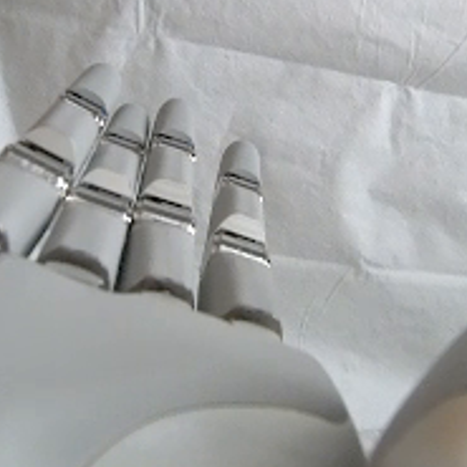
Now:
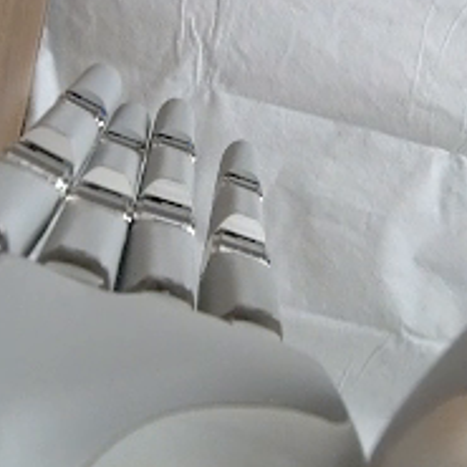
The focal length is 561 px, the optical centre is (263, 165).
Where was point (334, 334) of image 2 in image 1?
[296, 273]
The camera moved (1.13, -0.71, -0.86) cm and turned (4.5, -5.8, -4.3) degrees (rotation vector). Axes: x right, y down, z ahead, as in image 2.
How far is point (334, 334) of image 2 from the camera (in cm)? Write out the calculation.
In image 1: (296, 273)
Lens distortion: small, but non-square pixels can throw off triangulation
Depth by eye ≈ 66.4 cm
